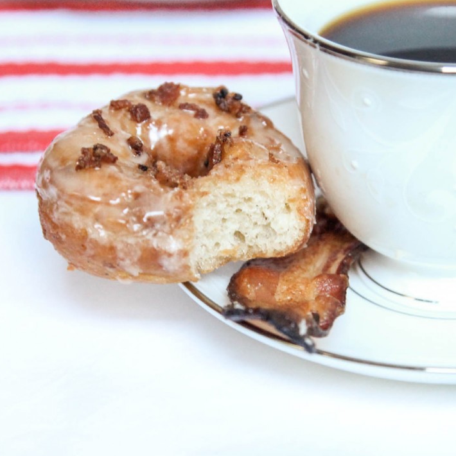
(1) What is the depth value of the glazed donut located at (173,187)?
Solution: 39.1 centimeters
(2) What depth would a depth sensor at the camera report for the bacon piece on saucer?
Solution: 38.8 centimeters
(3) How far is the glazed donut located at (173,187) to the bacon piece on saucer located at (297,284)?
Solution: 4.5 centimeters
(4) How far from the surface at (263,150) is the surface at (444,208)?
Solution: 5.8 centimeters
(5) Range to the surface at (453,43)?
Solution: 42.4 centimeters
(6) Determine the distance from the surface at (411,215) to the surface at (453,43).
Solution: 6.5 centimeters
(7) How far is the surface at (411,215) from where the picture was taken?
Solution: 38.7 centimeters
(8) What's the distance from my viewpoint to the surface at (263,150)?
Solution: 40.6 centimeters
